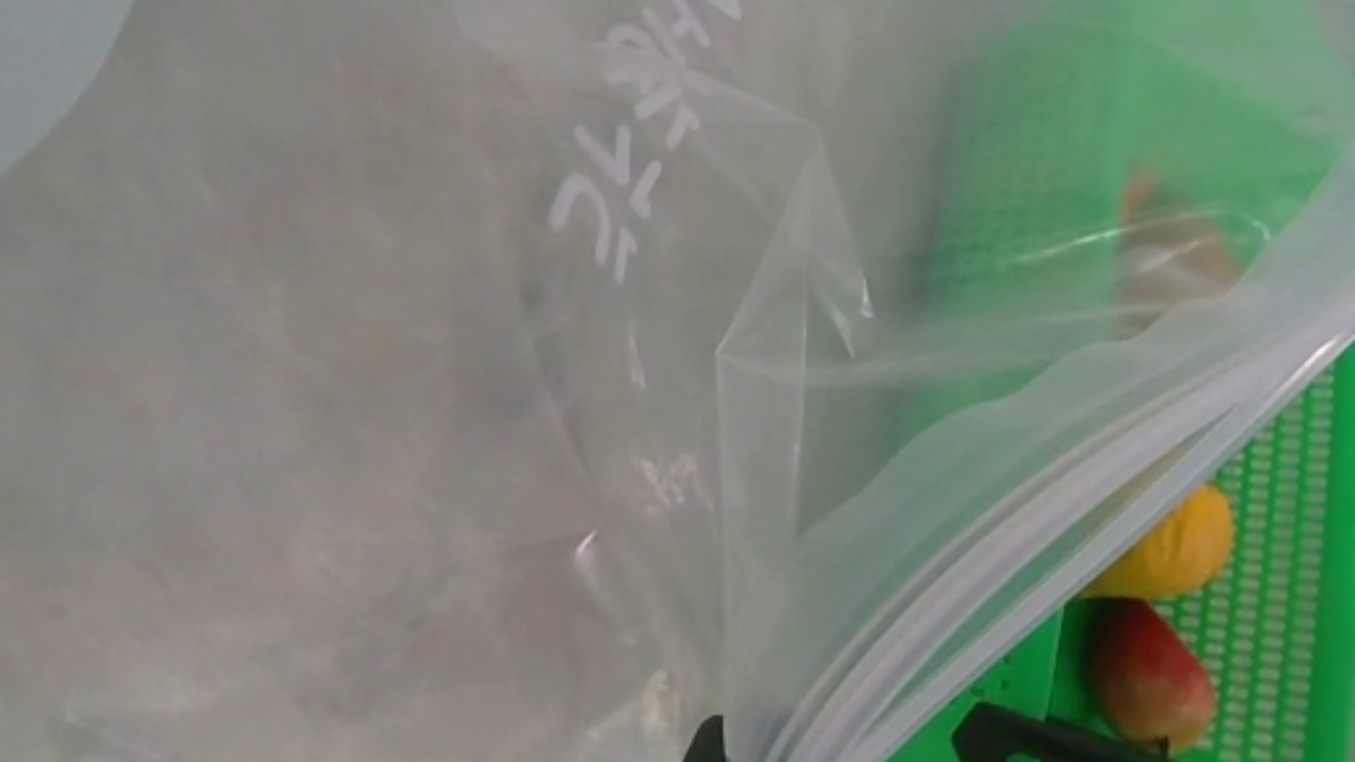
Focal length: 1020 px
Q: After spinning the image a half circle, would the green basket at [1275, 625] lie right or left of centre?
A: left
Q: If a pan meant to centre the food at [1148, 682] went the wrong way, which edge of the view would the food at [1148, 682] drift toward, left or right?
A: right
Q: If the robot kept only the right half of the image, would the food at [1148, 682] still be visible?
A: yes
